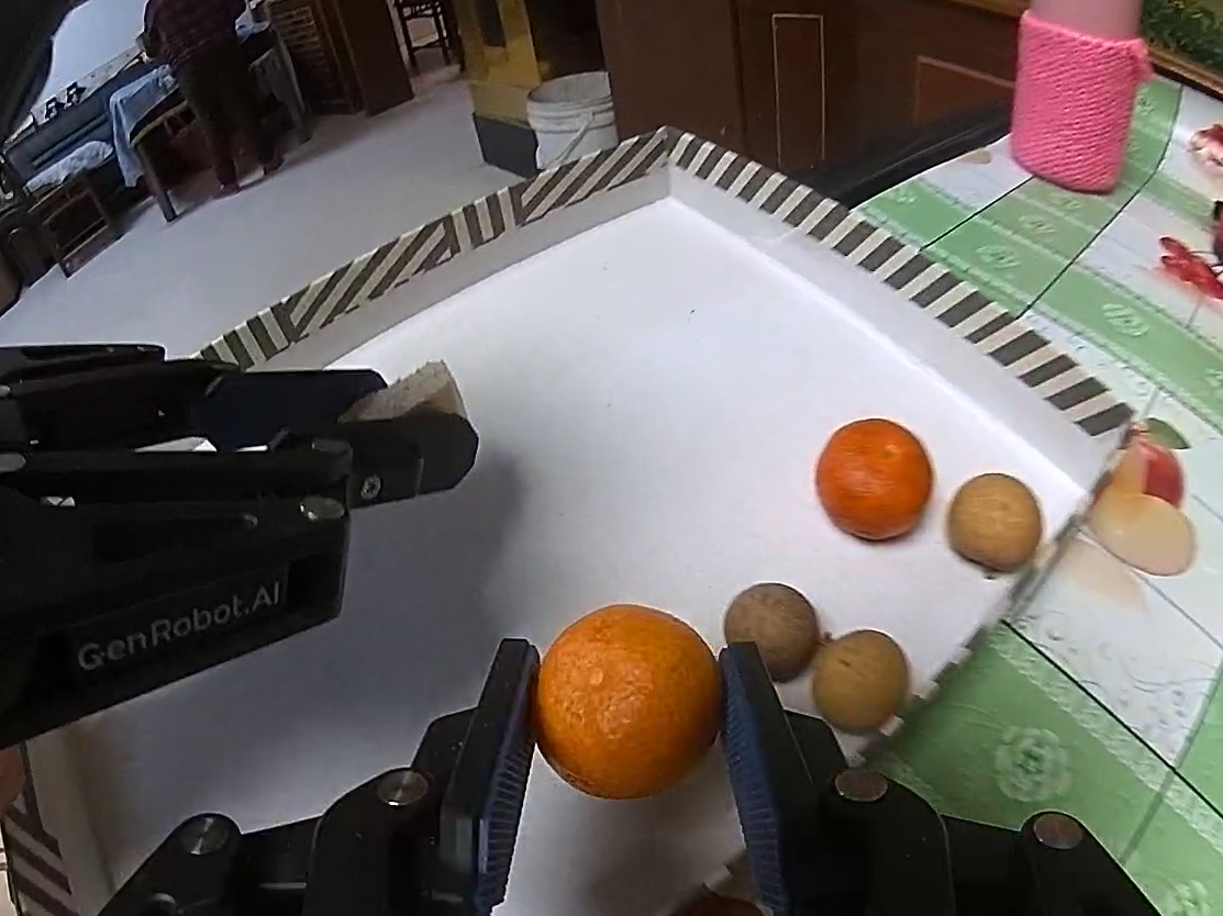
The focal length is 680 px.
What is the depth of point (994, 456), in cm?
19.5
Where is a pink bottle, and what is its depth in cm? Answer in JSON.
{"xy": [1079, 93], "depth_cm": 26.6}
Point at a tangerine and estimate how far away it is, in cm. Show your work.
Pixel: (874, 478)
Endpoints: (874, 417), (874, 543)
Size in pixels = 543 - 417 = 126 px
Actual size ~ 3.4 cm
Depth = focal length * actual size / size in pixels = 680 * 3.4 / 126 = 18.3 cm
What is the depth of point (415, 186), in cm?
222.6
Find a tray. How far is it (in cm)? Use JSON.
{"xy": [868, 242], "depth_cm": 21.8}
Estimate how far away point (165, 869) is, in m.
0.06
